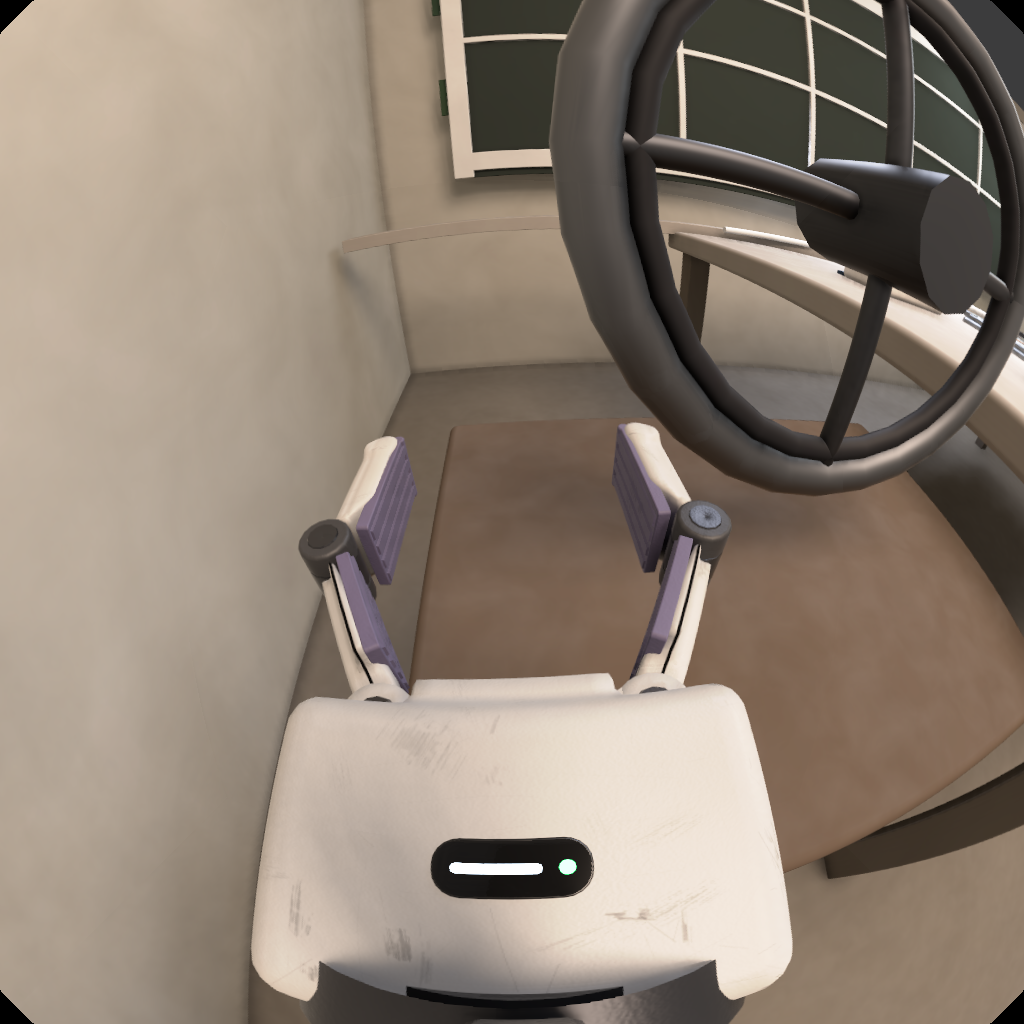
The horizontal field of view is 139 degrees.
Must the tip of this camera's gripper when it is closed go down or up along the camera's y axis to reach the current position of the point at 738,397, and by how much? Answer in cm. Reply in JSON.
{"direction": "up", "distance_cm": 4.8}

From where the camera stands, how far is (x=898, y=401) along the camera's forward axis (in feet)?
5.91

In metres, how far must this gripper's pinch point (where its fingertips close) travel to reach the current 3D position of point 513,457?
0.27

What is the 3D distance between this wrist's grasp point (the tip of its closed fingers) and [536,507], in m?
0.21

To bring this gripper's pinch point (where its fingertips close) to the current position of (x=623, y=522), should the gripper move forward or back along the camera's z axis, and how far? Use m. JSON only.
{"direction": "forward", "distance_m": 0.190}

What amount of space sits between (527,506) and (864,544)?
30.9 cm

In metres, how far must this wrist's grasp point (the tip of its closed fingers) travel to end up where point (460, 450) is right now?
0.29

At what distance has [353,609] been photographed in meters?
0.08

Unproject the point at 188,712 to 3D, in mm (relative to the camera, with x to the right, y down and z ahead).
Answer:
(-517, 321, 482)

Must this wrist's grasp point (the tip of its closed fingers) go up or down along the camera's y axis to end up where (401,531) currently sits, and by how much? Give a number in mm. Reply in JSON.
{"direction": "down", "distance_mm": 18}

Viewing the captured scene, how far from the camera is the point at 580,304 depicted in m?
1.85

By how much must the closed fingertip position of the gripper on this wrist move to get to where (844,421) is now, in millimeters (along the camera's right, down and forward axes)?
(201, -43, 60)

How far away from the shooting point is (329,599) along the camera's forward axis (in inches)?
3.74

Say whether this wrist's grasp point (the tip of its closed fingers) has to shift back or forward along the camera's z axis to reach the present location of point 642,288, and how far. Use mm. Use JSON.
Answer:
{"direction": "forward", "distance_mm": 18}

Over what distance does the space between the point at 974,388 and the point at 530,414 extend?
1.55m

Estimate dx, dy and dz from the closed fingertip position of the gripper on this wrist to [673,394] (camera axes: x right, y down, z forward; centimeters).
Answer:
(7.6, -4.3, 4.7)

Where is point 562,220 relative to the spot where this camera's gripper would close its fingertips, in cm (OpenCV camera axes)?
(2.0, -10.5, 0.6)

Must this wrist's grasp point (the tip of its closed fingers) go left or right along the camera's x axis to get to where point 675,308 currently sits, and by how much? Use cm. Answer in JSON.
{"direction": "right", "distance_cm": 7.2}

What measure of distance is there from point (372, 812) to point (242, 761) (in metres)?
0.85

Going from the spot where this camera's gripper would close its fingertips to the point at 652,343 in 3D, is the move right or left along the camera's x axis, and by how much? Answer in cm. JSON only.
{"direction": "right", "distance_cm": 6.1}
